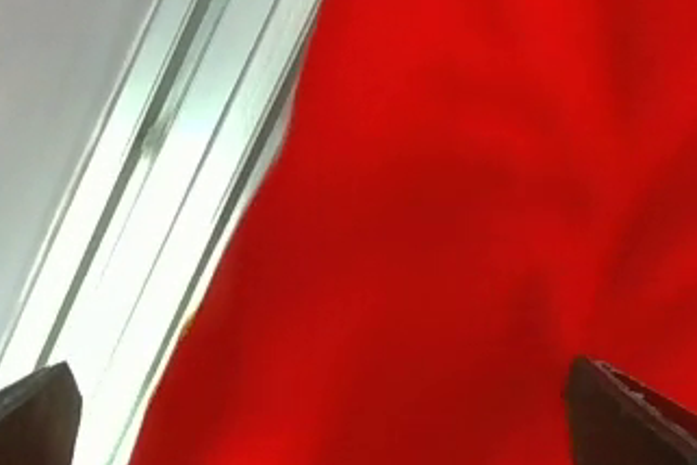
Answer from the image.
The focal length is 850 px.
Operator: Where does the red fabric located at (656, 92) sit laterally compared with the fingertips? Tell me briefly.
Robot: Probably 7.3 cm to the right.
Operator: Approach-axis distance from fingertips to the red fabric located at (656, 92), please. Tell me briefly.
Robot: 6.7 cm more.
